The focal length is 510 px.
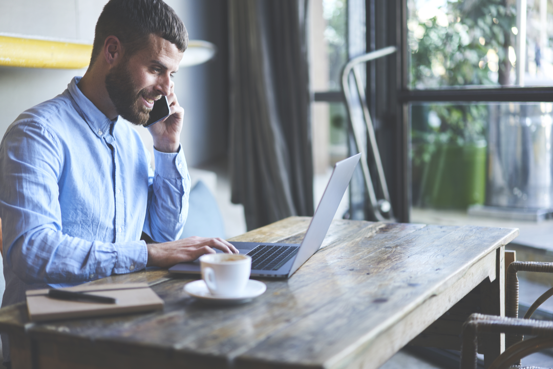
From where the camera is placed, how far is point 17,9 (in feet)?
6.39

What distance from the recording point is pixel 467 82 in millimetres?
2340

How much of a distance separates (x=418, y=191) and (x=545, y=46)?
0.89 meters

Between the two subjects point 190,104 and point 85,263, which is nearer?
point 85,263

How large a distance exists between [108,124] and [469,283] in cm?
98

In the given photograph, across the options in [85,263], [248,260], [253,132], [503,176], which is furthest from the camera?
[253,132]

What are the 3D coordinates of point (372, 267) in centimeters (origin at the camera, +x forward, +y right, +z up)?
(111, 21, -18)

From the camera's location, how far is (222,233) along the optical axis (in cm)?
251

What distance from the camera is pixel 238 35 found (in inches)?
113

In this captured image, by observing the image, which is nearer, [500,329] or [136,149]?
[500,329]

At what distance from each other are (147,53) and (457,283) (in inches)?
36.0

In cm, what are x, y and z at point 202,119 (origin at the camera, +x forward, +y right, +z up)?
(306, -44, 39)

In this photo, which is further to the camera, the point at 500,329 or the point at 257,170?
the point at 257,170

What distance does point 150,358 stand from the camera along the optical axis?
0.72 m

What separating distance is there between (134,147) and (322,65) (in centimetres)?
161

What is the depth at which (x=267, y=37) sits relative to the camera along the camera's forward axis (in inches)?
109

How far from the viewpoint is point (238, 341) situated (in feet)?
2.36

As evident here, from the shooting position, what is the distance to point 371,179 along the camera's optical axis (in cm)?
271

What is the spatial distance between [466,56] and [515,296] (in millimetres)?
1305

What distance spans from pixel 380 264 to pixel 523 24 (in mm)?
1525

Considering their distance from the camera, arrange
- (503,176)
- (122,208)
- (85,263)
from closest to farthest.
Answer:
(85,263)
(122,208)
(503,176)

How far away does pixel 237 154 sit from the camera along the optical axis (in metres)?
2.92

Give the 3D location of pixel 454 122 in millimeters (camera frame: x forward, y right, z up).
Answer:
(2420, 841, 291)
